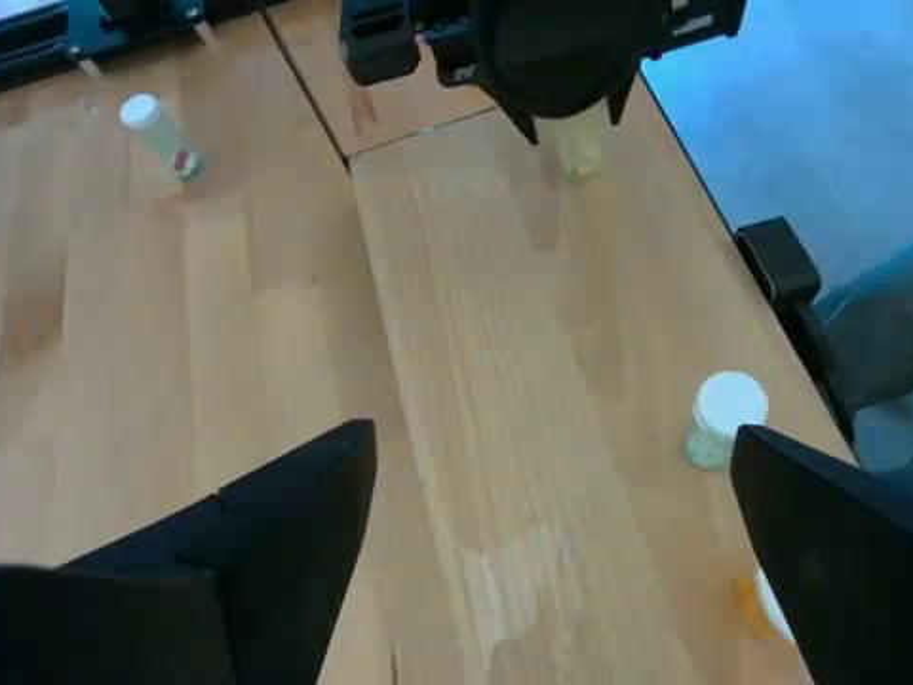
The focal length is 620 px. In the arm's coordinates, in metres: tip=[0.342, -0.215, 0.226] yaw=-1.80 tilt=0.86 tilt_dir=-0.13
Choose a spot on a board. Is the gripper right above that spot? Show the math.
Board: at (495, 343)
Spot straight below the gripper: (574, 597)
Gap right in the picture ≈ -0.034 m
Gap up in the picture ≈ 0.128 m
Picture right, in the arm's axes = (cos(yaw), sin(yaw)) = (cos(-1.80), sin(-1.80)) = (-0.227, -0.974)
Picture up, in the arm's axes = (-sin(yaw), cos(yaw)) = (0.974, -0.227)
Move = gap right × picture right + gap up × picture up = -0.034 × (-0.227, -0.974) + 0.128 × (0.974, -0.227) = (0.132, 0.004) m
Goal = tip + move = (0.342, -0.215) + (0.132, 0.004) = (0.474, -0.211) m
Distance to move = √(0.132² + 0.004²) = 0.132 m
Lined up (within 0.02 m)? 0.132 ≥ 0.02, so no
